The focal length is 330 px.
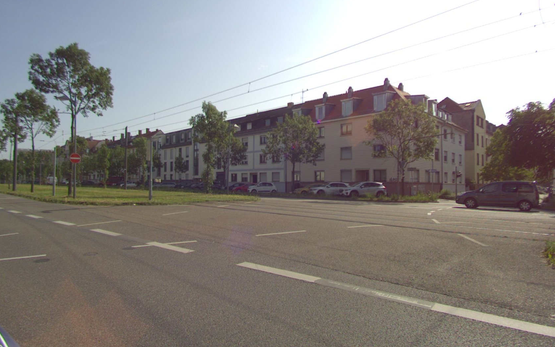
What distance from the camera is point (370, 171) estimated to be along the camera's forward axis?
135 ft

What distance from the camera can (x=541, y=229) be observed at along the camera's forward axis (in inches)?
425

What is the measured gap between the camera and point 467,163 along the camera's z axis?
59.2 metres

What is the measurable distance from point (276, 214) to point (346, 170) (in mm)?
28909

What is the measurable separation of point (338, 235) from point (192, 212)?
1059cm

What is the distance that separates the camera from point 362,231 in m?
10.4

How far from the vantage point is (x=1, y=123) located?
2831 centimetres

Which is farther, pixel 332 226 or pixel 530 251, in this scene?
pixel 332 226

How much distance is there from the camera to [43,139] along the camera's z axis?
31240 mm

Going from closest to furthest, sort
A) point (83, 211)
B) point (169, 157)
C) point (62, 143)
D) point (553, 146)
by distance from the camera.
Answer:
point (83, 211)
point (553, 146)
point (62, 143)
point (169, 157)

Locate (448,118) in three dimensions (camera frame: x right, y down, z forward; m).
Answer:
(26.34, -8.34, 52.22)

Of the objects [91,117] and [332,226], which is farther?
[91,117]

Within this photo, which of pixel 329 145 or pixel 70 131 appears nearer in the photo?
pixel 70 131

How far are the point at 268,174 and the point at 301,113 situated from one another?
36.0 feet

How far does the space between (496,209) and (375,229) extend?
14.4 meters

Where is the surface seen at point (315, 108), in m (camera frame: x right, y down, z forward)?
(5.98, -9.91, 52.12)

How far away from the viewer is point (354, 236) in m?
9.38

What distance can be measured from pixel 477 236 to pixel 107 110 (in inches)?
872

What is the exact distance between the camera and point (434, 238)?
29.2ft

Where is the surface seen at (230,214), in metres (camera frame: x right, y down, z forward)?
(-2.39, 2.01, 16.62)

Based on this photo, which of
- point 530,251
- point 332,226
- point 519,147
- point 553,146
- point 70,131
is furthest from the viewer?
point 519,147

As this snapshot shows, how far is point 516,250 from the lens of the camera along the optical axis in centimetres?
729

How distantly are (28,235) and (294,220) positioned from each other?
9.43 meters
